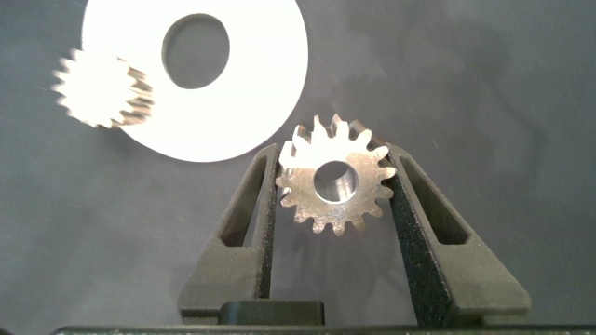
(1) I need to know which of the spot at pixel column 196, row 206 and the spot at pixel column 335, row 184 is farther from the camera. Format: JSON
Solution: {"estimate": "spot at pixel column 196, row 206"}
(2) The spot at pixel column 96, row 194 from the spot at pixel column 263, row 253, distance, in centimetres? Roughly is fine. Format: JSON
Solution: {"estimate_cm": 19}
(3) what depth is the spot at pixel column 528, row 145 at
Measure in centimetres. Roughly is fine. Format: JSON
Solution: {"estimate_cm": 20}
